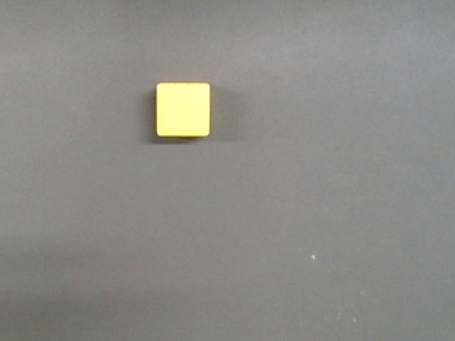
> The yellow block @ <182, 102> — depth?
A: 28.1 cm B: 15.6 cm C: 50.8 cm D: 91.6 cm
C
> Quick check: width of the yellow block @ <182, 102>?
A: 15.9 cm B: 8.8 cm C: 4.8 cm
C
